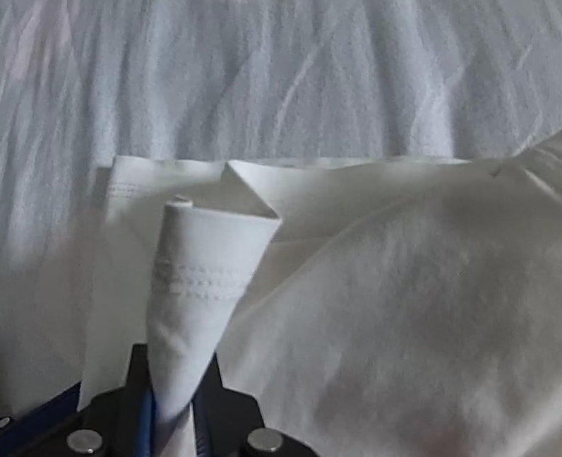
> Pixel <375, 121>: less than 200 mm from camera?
yes
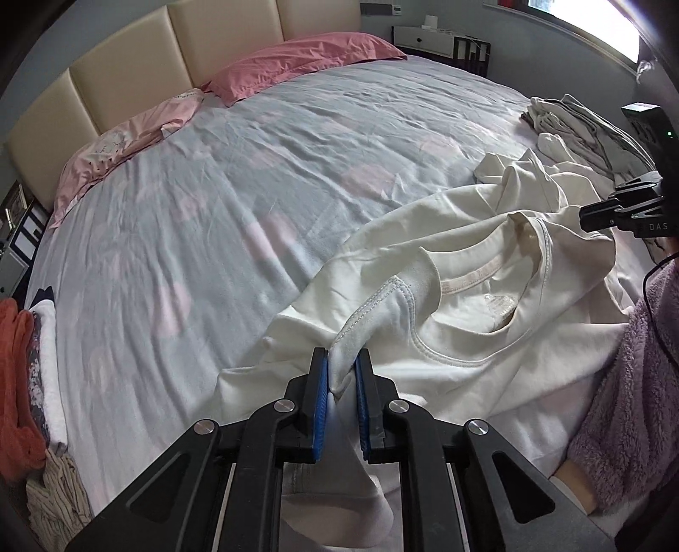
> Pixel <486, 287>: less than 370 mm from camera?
yes
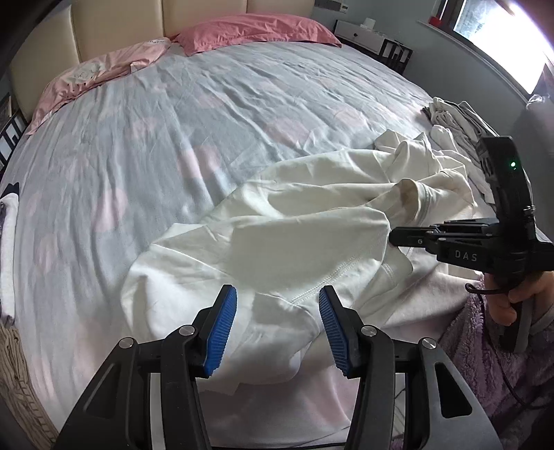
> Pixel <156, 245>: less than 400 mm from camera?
yes
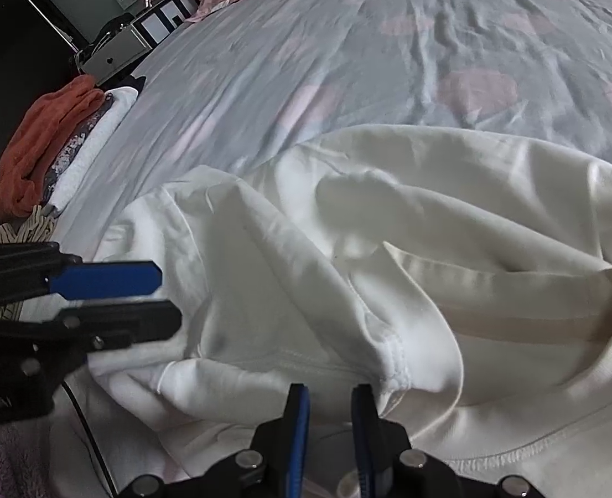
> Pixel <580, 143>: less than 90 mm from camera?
no
